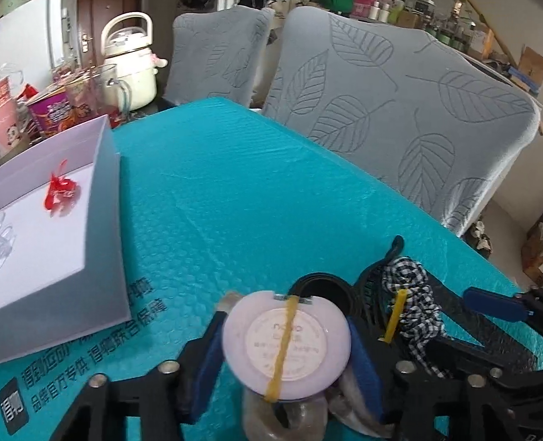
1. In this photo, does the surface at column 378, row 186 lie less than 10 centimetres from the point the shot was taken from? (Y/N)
N.
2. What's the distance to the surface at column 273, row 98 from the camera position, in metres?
0.43 metres.
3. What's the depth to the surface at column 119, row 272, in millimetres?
151 millimetres.
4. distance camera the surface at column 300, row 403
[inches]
3 inches.
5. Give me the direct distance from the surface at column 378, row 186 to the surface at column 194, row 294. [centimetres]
20 centimetres.
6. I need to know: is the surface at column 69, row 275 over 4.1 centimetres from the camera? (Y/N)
Y.
